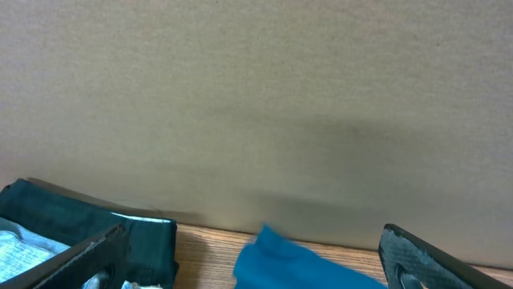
Input: How do I get my jaws over to the blue fabric near (276, 264)? Need all three directions. Roughly is fine.
Output: 23 mm to the right, 175 mm down, 131 mm forward
Input: How far does the arm still need to advance before the fingertips are even with the black garment near (61, 217)? Roughly is fine.
Output: roughly 136 mm
Input: Which way must you shift to be aligned with the black garment near (61, 217): left or right?
Output: left
